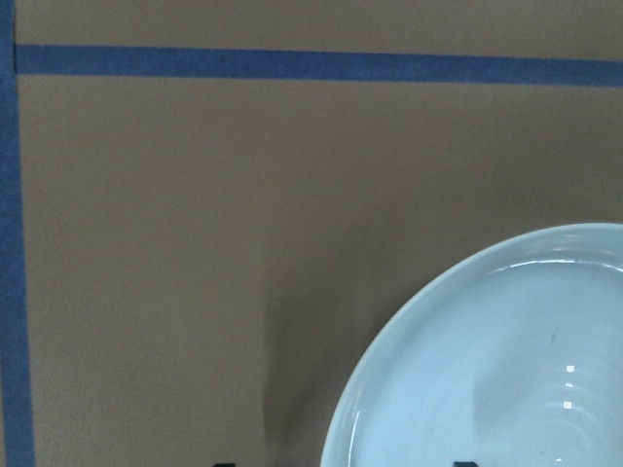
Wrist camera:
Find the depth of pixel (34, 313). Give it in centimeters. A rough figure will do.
The depth is 16 cm.
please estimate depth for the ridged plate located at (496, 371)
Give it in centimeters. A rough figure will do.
Approximately 18 cm.
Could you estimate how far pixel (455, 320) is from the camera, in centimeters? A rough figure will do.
It's about 18 cm away.
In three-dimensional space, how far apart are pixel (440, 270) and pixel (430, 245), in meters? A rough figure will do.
It's about 0.01 m.
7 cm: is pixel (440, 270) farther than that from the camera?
yes
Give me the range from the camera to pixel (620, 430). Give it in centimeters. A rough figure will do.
It's about 18 cm away.
